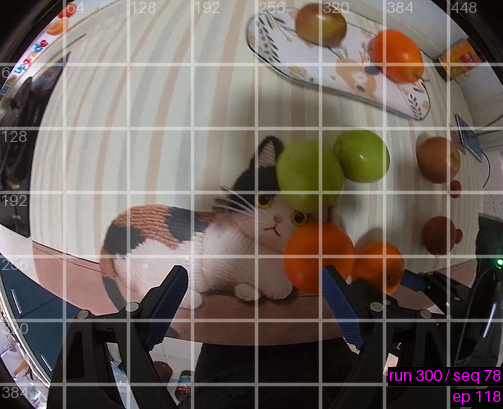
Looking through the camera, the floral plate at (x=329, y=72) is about 17cm away.
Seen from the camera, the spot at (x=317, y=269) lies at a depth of 14cm.
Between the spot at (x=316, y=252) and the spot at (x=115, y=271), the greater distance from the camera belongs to the spot at (x=115, y=271).
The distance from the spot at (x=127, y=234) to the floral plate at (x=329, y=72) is 30cm.
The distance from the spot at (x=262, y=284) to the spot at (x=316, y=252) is 7cm.
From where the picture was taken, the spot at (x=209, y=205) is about 18cm away.
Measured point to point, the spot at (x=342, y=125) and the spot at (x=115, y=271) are 31cm apart.
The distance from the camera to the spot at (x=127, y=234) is 18cm.
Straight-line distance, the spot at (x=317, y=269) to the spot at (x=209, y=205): 11cm.
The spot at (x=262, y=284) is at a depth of 19cm.
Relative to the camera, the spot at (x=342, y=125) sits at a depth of 18cm.
